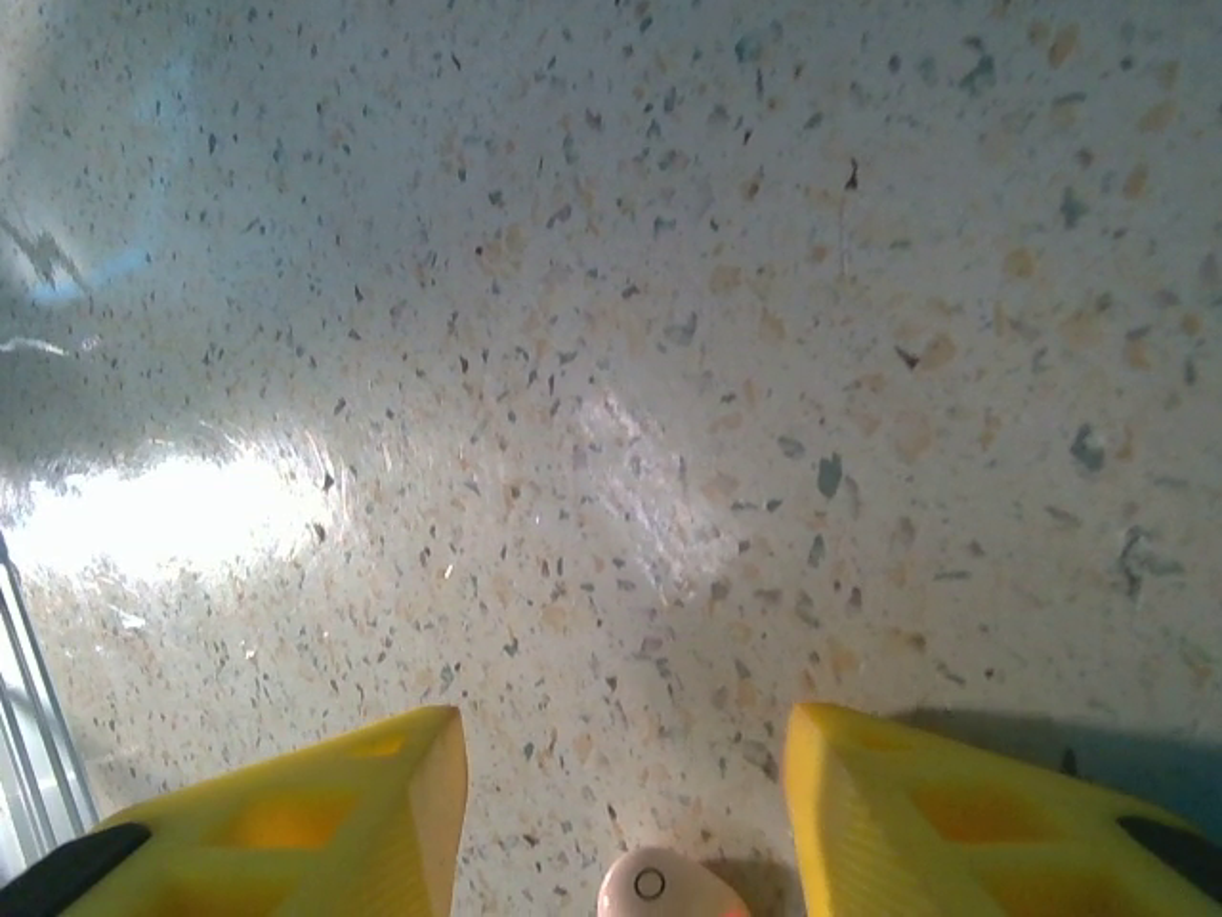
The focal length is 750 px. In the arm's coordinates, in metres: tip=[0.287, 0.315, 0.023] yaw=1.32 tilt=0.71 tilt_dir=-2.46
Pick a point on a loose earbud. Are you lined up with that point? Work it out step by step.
Loose earbud: at (650, 889)
Spot straight below the gripper: (679, 709)
Error right in the image ≈ 0.001 m
Error up in the image ≈ -0.020 m
Image right, in the arm's axes = (cos(yaw), sin(yaw)) = (cos(1.32), sin(1.32)) = (0.248, 0.969)
Image up, in the arm's axes = (-sin(yaw), cos(yaw)) = (-0.969, 0.248)
Move = error right × image right + error up × image up = 0.001 × (0.248, 0.969) + (-0.020) × (-0.969, 0.248) = (0.020, -0.004) m
Goal = tip + move = (0.287, 0.315) + (0.020, -0.004) = (0.307, 0.311) m
Length of the move = √(0.020² + (-0.004)²) = 0.02040 m
Lined up (within 0.02 m)? 0.02040 ≥ 0.02, so no
